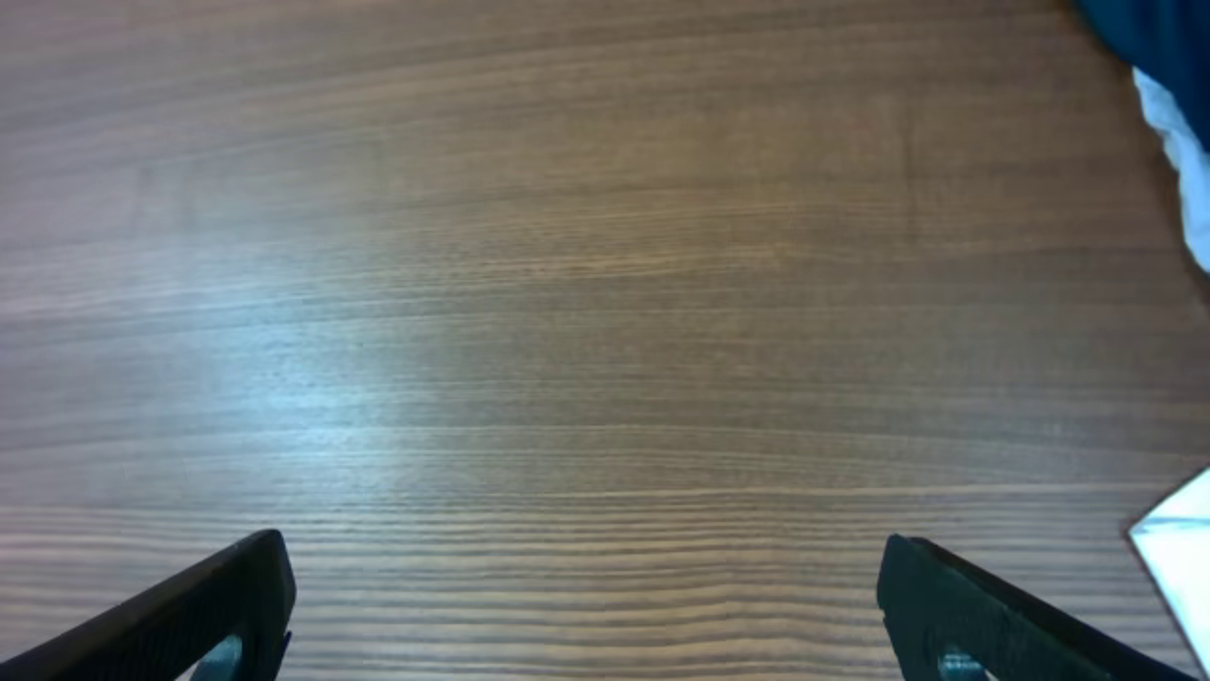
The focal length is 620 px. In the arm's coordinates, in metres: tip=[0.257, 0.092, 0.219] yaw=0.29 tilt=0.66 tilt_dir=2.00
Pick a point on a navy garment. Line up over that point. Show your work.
Navy garment: at (1154, 29)
Where the gripper would land: (647, 505)
Error right in the image: about 0.266 m
Error up in the image: about 0.243 m
Image right, in the arm's axes = (cos(yaw), sin(yaw)) = (cos(0.29), sin(0.29)) = (0.958, 0.286)
Image up, in the arm's axes = (-sin(yaw), cos(yaw)) = (-0.286, 0.958)
Move = error right * image right + error up * image up = 0.266 * (0.958, 0.286) + 0.243 * (-0.286, 0.958) = (0.185, 0.309) m
Target = tip + move = (0.257, 0.092) + (0.185, 0.309) = (0.442, 0.401) m
Distance to move = sqrt(0.185^2 + 0.309^2) = 0.360 m
Lined up to begin with (within 0.02 m)? 0.360 >= 0.02, so no
